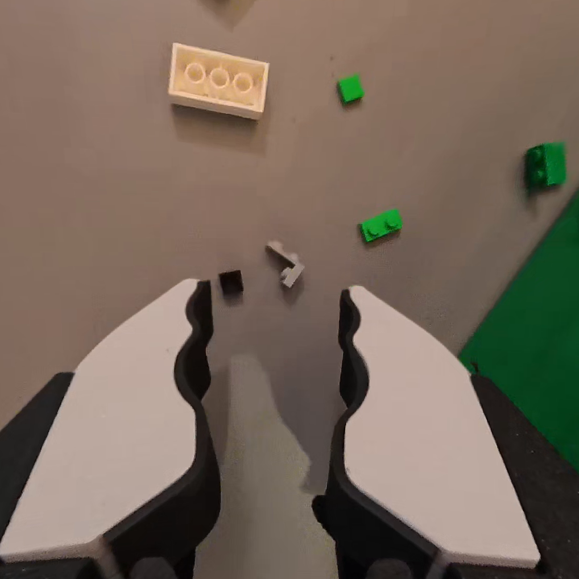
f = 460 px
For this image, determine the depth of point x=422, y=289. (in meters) 0.192 m
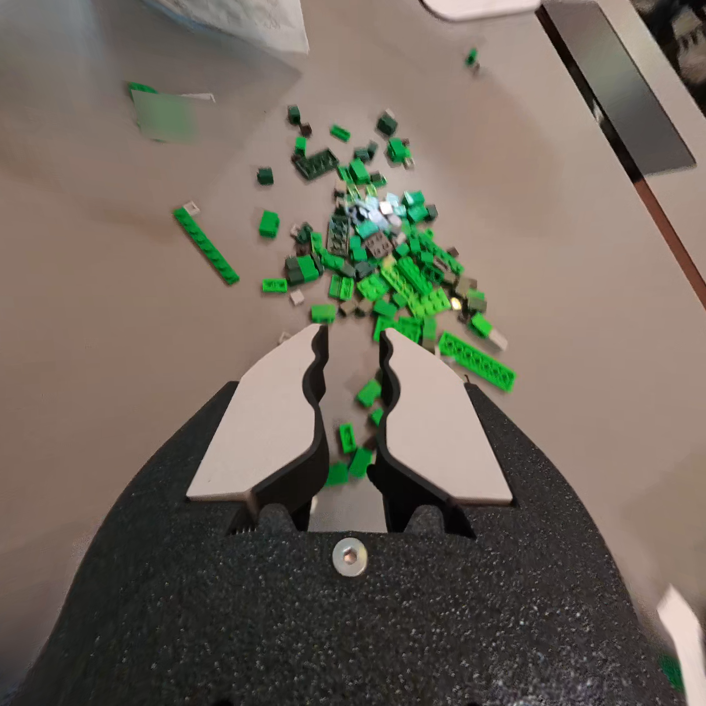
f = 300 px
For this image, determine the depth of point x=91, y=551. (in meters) 0.053 m
